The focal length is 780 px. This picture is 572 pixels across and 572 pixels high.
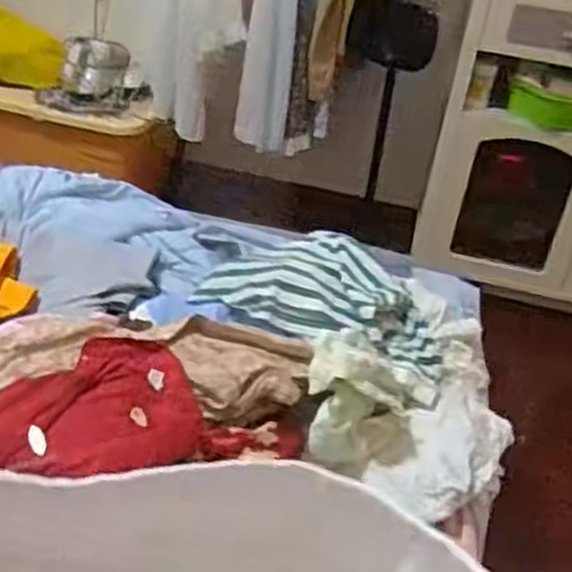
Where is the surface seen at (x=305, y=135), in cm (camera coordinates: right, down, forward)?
(5.7, -43.0, 221.3)

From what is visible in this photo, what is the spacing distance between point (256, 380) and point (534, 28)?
4.854 feet

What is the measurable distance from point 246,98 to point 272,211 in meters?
0.343

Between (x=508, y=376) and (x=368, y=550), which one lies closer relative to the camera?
(x=368, y=550)

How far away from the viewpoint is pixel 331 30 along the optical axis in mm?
2078

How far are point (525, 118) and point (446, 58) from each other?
38.7 cm

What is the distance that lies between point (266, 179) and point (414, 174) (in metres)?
0.475

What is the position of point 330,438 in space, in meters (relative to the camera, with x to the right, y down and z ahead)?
(0.054, 0.183, 0.939)

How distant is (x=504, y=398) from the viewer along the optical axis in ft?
7.937

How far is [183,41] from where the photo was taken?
225.7cm

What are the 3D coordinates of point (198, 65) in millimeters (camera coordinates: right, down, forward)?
(-254, -641, 2234)

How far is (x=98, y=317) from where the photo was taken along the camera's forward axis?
1042 mm

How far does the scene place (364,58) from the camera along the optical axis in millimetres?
2158

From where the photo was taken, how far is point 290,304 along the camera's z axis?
115.8cm

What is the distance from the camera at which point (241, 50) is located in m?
2.114

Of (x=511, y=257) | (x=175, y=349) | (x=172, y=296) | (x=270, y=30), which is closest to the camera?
(x=175, y=349)

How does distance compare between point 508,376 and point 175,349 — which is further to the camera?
point 508,376

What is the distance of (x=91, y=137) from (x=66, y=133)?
7.5 cm

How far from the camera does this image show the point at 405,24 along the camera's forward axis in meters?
2.132

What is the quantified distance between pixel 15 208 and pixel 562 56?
1.448 meters

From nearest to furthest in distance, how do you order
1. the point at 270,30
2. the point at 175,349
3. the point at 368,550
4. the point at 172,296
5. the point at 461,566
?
1. the point at 461,566
2. the point at 368,550
3. the point at 175,349
4. the point at 172,296
5. the point at 270,30

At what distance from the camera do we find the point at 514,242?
2.252 meters

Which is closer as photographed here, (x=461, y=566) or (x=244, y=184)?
(x=461, y=566)
